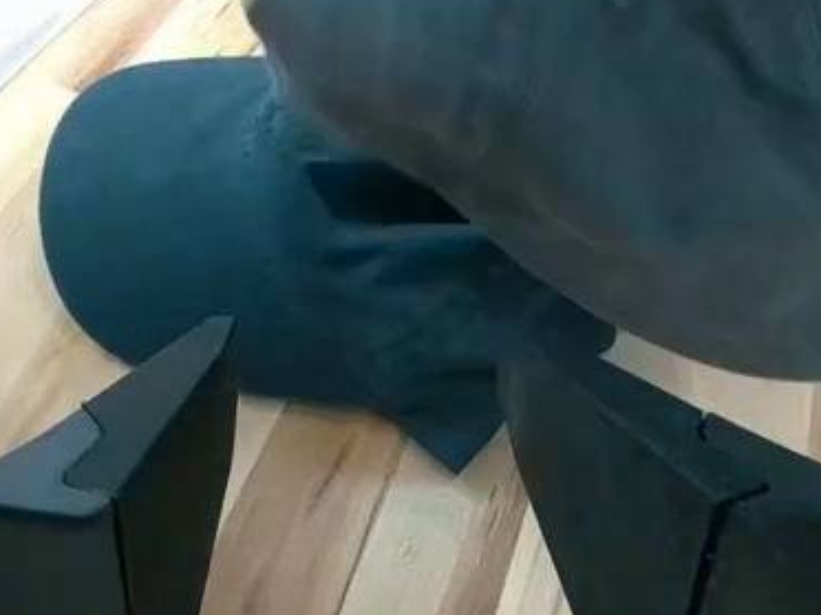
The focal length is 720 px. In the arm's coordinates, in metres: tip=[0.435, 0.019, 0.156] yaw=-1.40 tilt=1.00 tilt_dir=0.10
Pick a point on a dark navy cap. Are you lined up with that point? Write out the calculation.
Dark navy cap: pixel (246, 272)
Going straight down, the gripper lands at: (298, 572)
Offset right in the image ≈ -0.022 m
Offset up in the image ≈ 0.083 m
Image right, in the arm's axes = (cos(yaw), sin(yaw)) = (cos(-1.40), sin(-1.40)) = (0.170, -0.985)
Image up, in the arm's axes = (-sin(yaw), cos(yaw)) = (0.985, 0.170)
Move = offset right × image right + offset up × image up = -0.022 × (0.170, -0.985) + 0.083 × (0.985, 0.170) = (0.078, 0.036) m
Target = tip + move = (0.435, 0.019) + (0.078, 0.036) = (0.513, 0.055) m
Distance to move = √(0.078² + 0.036²) = 0.086 m
Lined up (within 0.02 m)? 0.086 ≥ 0.02, so no
